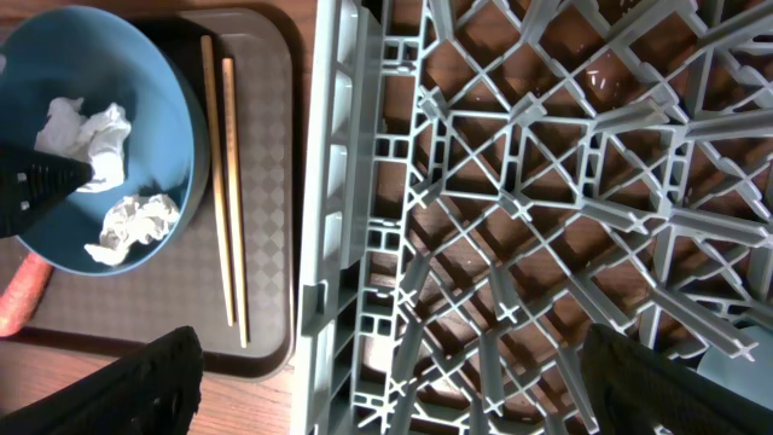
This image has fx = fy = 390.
[request] Side of the carrot with respect to the end effector: left or right?
[reply] Left
[request] If the gripper moves 100 millimeters in the direction it points, is it still short of the carrot, or not? Return a boolean.
[reply] True
